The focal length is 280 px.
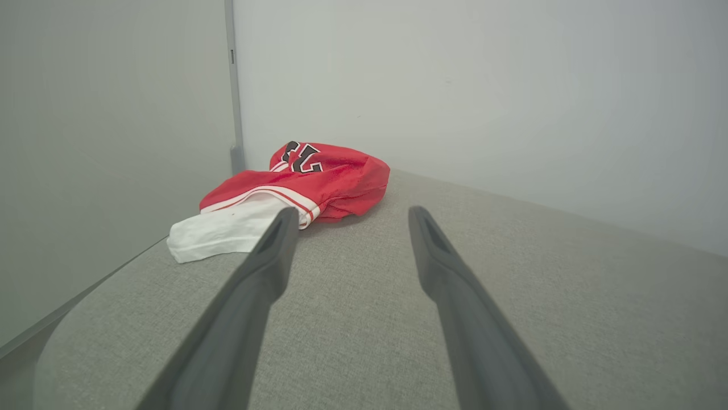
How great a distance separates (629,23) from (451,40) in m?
0.326

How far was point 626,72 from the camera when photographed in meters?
0.511

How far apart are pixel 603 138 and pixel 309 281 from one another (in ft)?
2.204

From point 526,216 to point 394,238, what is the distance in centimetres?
23.0

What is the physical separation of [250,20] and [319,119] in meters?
0.321

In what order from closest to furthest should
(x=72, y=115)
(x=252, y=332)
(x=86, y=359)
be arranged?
(x=252, y=332)
(x=86, y=359)
(x=72, y=115)

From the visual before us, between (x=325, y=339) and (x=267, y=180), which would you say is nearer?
(x=325, y=339)

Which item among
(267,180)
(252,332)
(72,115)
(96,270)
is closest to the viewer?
(252,332)

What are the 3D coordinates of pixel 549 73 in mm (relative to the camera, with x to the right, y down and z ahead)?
(390, -256, 559)

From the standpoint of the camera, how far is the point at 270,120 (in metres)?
0.852

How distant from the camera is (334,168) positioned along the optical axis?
0.369m

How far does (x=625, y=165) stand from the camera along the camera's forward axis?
573 mm

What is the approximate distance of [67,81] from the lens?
470 mm

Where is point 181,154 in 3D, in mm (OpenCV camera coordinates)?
(-484, -116, 734)

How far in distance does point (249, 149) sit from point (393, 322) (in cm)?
84.3

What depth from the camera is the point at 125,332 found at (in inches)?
9.00

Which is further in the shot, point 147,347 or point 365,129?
point 365,129

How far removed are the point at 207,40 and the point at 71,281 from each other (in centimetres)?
64.5

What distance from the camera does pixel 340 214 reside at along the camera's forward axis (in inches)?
13.20

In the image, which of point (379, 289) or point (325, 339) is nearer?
point (325, 339)

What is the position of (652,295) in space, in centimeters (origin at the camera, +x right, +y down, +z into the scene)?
(32.2, 10.9, 28.6)

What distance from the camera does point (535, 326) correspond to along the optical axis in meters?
0.244

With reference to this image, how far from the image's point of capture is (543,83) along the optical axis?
56.9 cm
